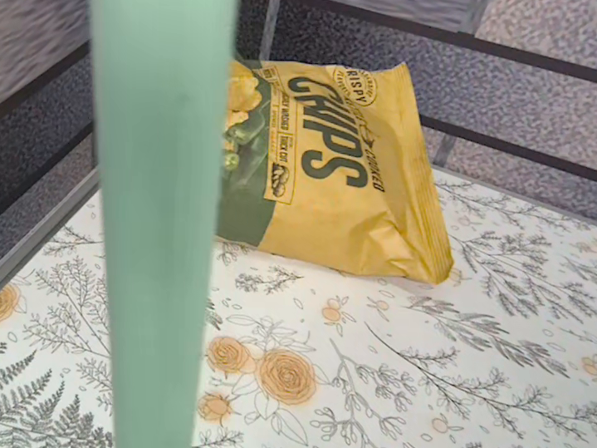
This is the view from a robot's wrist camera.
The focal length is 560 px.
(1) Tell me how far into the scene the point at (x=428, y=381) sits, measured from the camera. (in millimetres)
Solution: 420 millimetres
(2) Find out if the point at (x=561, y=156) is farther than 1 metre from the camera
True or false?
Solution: false
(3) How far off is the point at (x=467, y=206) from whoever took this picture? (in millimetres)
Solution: 568 millimetres
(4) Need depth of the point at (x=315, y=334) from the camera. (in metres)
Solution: 0.423 metres
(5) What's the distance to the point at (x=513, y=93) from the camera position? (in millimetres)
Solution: 582 millimetres
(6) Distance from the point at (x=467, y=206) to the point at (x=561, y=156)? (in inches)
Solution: 4.1 inches
